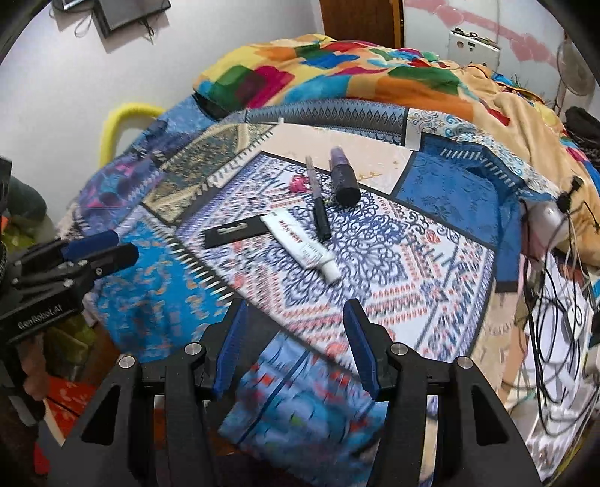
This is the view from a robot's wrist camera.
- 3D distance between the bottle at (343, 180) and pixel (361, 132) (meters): 0.206
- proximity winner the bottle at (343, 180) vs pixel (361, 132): bottle at (343, 180)
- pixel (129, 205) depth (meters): 0.319
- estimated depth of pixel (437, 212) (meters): 0.202
